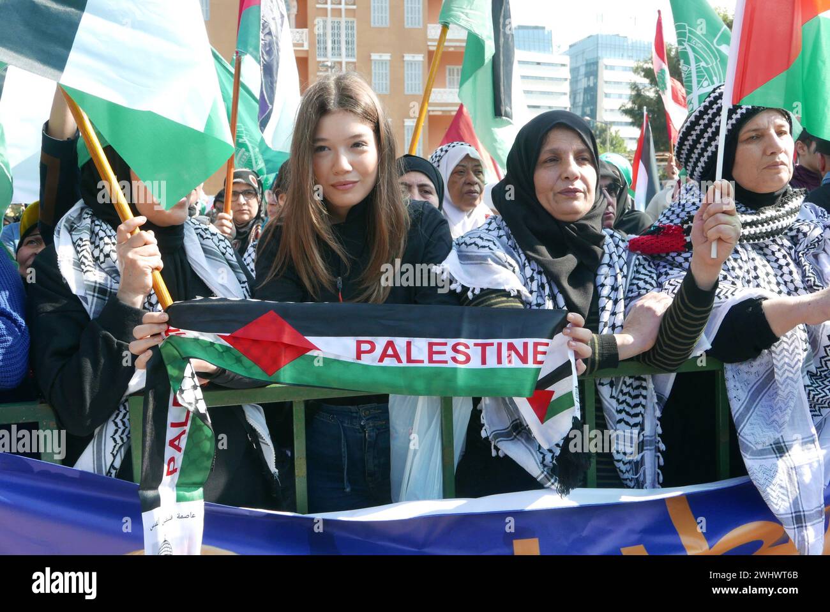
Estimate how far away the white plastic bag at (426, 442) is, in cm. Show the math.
Opposite edges: (430, 396), (430, 500)
Actual size ≈ 35.7 cm
Apparent size = 500 - 396 = 104 px
Focal length ≈ 820 px
Depth = focal length × actual size / apparent size = 820 × 35.7 / 104 = 281.5 cm
